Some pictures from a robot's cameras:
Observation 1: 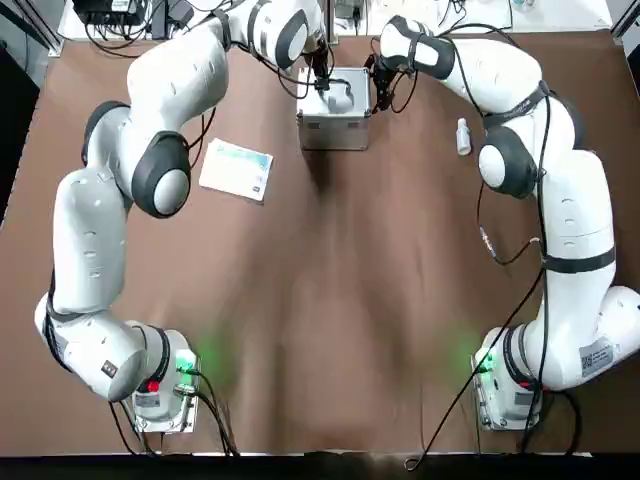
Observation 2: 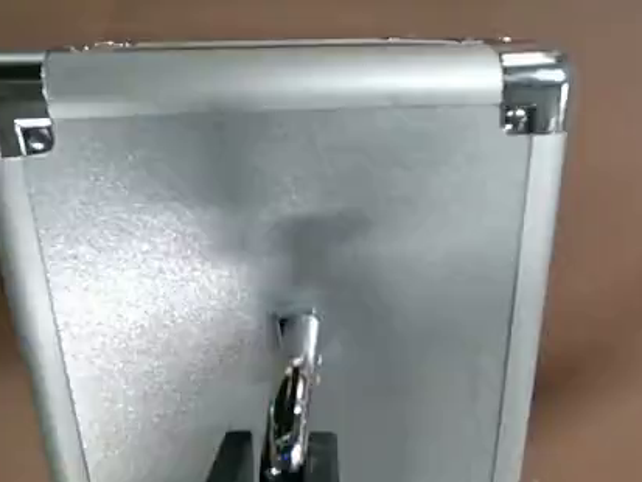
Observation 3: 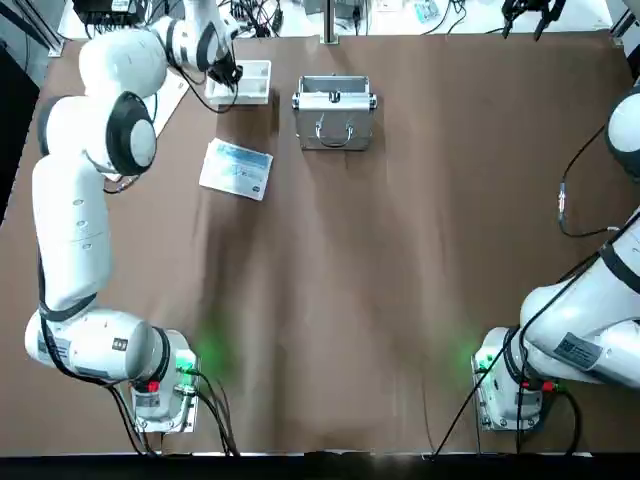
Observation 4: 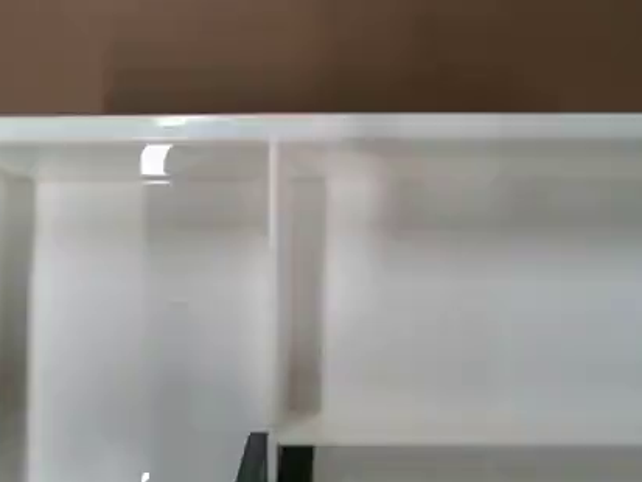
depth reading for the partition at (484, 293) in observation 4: 6.9 inches
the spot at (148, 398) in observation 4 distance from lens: 6.8 inches
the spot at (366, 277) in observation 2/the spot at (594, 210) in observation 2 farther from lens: The spot at (594, 210) in observation 2
